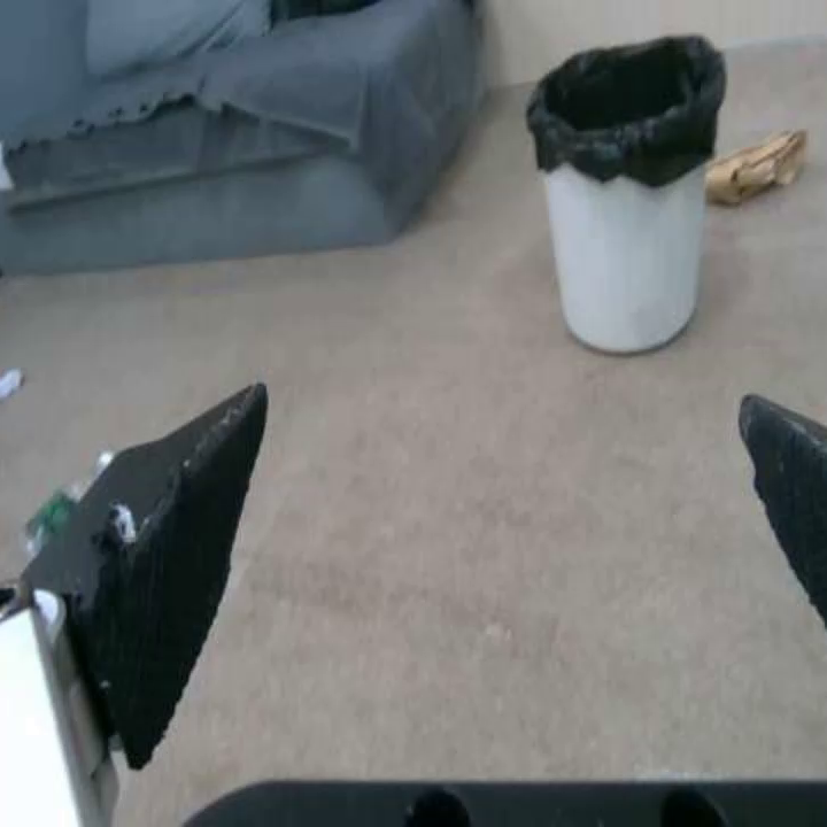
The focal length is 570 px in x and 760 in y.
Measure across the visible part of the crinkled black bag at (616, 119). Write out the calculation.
Real span ~ 22.1 cm
Opposite edges: (534, 134), (722, 102)
Apparent span = sqrt((722 - 534)**2 + (134 - 102)**2) = 191 px
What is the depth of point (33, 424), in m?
1.129
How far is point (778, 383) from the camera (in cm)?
70.7
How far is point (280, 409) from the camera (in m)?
0.939
